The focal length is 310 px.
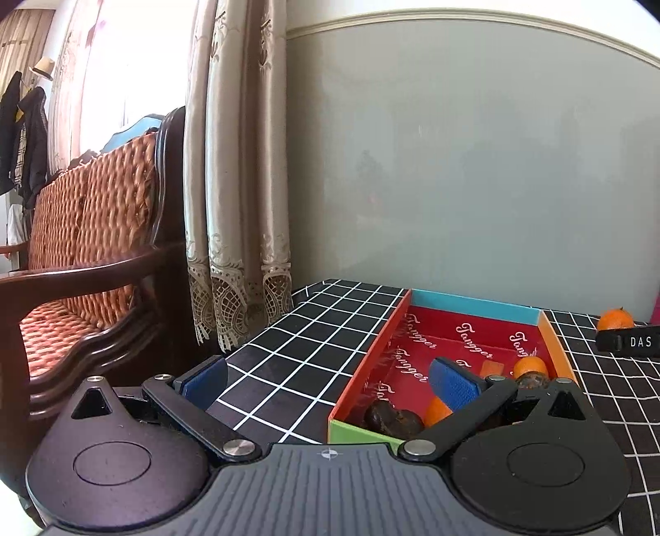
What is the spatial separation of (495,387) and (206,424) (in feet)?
0.283

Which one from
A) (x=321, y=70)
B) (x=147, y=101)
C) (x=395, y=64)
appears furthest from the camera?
(x=147, y=101)

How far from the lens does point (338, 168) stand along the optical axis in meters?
0.571

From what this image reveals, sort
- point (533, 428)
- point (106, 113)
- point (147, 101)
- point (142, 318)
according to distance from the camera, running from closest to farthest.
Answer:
point (533, 428) → point (142, 318) → point (147, 101) → point (106, 113)

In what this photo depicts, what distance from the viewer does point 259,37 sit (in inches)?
17.84

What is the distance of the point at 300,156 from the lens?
1.950 ft

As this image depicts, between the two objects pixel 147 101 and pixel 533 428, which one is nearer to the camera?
pixel 533 428

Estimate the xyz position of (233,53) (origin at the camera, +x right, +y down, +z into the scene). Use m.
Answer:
(-0.181, -0.429, 0.433)

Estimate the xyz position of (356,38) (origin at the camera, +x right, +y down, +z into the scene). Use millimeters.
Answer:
(51, -493, 472)

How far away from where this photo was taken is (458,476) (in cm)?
4.8

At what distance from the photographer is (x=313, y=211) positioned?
0.617m

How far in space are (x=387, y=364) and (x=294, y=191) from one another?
449 mm

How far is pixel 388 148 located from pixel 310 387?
0.442 m

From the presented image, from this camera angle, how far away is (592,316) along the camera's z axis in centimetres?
40.4

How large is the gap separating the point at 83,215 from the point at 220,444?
1067 millimetres

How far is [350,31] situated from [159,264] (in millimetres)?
622

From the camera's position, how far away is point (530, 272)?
18.57 inches

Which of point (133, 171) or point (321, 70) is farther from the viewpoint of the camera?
point (133, 171)

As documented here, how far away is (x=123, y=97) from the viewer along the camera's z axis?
90.5 centimetres

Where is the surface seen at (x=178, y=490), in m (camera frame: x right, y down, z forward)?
(-0.028, 0.038, 0.043)

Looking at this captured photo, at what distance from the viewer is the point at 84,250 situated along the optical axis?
718 millimetres

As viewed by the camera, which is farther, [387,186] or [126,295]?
[126,295]

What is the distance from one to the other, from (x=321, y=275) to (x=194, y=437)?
23.20 inches
